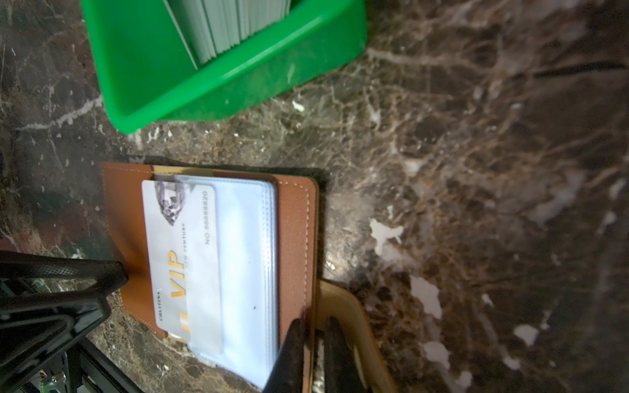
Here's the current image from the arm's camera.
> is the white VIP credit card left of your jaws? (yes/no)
Yes
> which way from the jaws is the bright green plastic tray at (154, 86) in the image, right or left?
Left
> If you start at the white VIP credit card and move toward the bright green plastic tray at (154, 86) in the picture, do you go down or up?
Up
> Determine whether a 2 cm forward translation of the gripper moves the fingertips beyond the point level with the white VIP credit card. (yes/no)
No
